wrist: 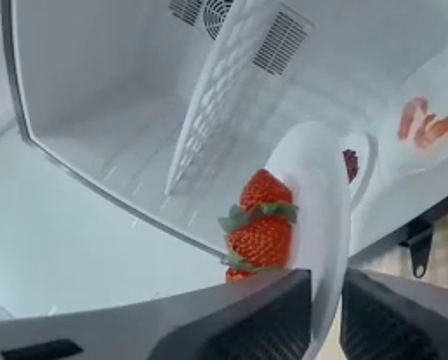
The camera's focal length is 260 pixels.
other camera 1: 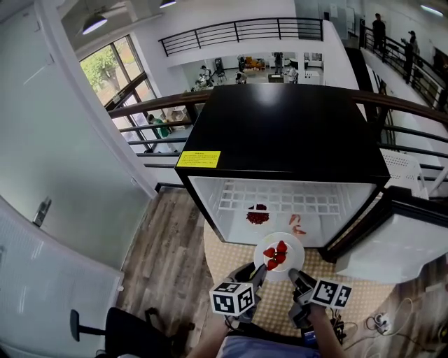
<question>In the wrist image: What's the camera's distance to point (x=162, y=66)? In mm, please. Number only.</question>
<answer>433</answer>
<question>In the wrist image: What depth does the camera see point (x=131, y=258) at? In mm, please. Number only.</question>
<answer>1444</answer>
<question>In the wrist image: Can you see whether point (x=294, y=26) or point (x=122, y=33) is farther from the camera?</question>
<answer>point (x=122, y=33)</answer>
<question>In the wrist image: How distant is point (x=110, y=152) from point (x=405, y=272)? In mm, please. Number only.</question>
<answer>393</answer>
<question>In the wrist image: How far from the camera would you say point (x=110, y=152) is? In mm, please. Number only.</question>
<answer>370</answer>
